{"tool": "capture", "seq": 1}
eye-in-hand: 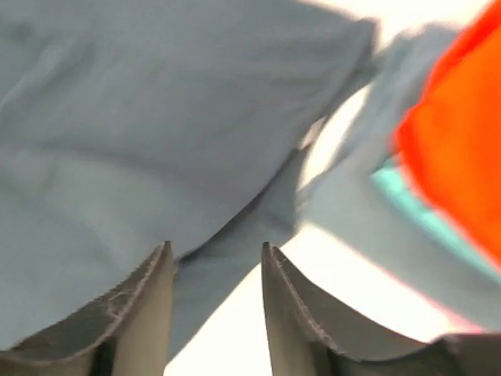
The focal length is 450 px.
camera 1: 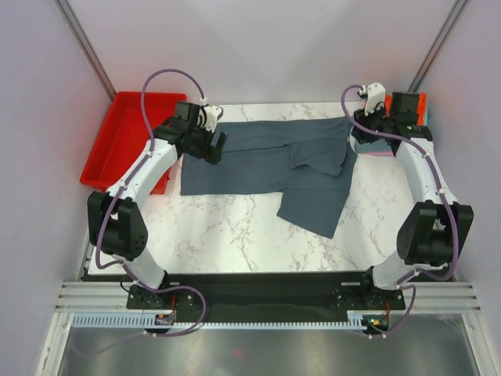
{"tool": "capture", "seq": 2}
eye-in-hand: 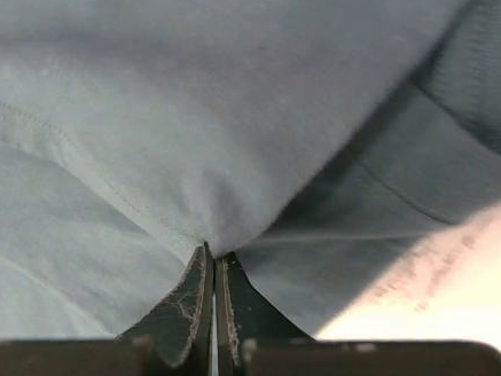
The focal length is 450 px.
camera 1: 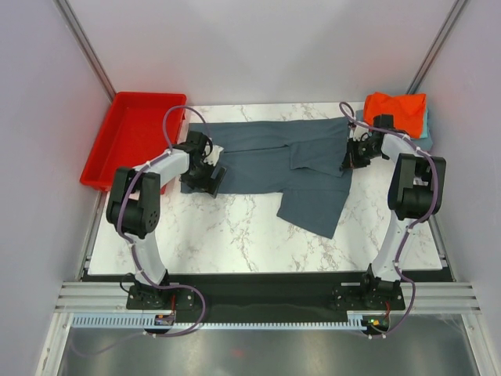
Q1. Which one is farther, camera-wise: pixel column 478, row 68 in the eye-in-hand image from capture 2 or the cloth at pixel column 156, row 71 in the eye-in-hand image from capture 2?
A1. The cloth at pixel column 156, row 71 in the eye-in-hand image from capture 2.

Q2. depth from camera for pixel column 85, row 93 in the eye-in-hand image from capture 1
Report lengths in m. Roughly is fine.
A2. Approximately 0.35 m.

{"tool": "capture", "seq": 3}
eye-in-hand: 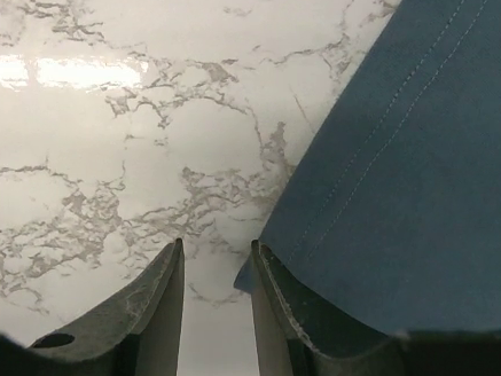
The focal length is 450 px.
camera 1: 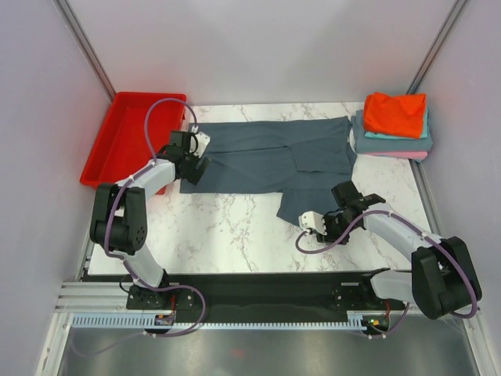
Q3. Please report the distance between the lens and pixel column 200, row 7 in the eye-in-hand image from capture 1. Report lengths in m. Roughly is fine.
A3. Approximately 0.38 m.

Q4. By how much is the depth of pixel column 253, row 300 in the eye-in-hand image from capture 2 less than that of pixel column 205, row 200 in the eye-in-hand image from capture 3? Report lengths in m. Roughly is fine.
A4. 0.06 m.

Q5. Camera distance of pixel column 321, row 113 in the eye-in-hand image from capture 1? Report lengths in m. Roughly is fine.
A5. Approximately 0.38 m.

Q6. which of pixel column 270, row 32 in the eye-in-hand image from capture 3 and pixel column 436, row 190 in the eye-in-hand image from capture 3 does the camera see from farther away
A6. Pixel column 436, row 190 in the eye-in-hand image from capture 3.

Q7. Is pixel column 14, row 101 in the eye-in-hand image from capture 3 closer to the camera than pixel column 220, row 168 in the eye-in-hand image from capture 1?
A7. Yes.

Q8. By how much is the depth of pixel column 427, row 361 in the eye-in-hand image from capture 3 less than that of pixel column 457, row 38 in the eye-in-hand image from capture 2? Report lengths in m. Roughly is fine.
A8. 0.09 m.

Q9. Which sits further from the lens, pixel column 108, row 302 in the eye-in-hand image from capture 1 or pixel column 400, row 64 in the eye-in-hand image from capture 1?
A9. Pixel column 400, row 64 in the eye-in-hand image from capture 1.

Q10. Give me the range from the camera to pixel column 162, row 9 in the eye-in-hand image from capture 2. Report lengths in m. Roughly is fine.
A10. Approximately 0.15 m.

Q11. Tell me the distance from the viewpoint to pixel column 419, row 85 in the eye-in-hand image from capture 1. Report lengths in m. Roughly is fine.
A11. Approximately 0.34 m.

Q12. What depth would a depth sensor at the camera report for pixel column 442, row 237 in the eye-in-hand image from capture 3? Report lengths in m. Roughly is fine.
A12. Approximately 0.17 m.

